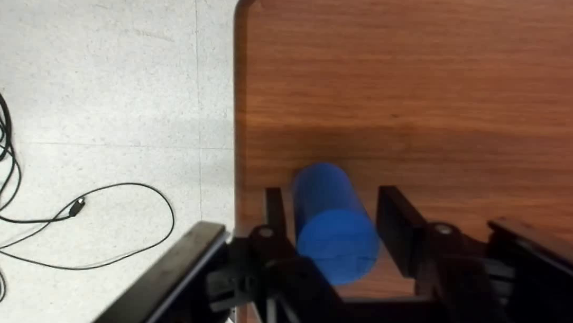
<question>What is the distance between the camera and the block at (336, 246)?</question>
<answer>Somewhere near 5.7 in.</answer>
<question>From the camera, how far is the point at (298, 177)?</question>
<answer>It's roughly 7.5 in from the lens.</answer>
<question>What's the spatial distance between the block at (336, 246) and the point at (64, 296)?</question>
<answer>Around 49.4 in.</answer>
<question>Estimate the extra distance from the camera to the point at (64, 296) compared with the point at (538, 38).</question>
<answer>Estimated 37.3 in.</answer>
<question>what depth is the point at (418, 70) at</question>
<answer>The depth is 7.3 in.</answer>
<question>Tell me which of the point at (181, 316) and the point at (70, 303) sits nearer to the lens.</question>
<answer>The point at (181, 316).</answer>
